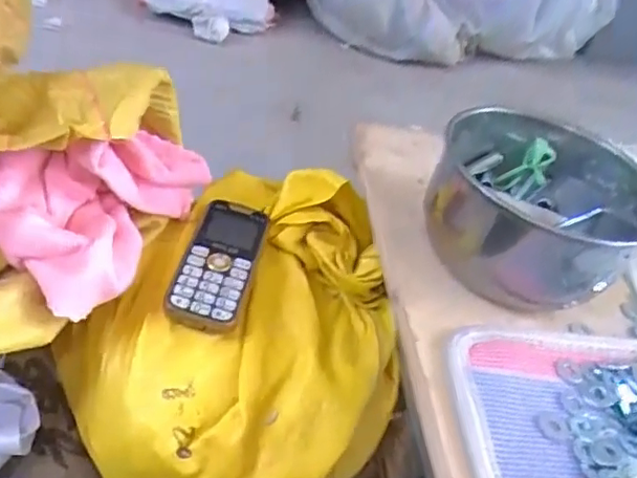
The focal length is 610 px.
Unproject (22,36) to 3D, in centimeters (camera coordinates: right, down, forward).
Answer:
(-33.5, -23.0, 67.6)

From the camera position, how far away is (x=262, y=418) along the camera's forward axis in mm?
443

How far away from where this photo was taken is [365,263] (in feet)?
1.773

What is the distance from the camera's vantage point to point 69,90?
473 millimetres

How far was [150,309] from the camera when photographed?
45.8 cm

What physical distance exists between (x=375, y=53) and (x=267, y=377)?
2003 mm

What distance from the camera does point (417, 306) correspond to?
1.550 ft

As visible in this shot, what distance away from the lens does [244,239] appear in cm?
52.2

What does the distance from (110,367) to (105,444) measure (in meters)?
0.054

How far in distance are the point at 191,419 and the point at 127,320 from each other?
0.093 meters

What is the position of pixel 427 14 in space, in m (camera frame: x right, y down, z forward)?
(0.463, -0.954, 2.648)

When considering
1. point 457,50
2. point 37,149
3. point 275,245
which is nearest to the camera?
point 37,149

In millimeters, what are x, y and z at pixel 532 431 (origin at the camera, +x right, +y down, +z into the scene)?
(132, 119, 391)

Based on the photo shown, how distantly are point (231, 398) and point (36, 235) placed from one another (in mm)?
181

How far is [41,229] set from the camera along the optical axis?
42.4cm

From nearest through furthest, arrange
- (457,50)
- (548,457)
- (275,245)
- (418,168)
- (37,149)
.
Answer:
(548,457), (37,149), (275,245), (418,168), (457,50)

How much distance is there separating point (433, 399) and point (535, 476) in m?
0.070

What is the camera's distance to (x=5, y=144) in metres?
0.404

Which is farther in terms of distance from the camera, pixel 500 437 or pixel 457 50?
pixel 457 50

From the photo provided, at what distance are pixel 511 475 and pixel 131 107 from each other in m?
0.364

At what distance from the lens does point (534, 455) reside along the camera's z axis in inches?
14.81

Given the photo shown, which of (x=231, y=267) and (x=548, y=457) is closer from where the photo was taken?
(x=548, y=457)

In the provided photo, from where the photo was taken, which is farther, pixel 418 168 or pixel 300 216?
pixel 418 168
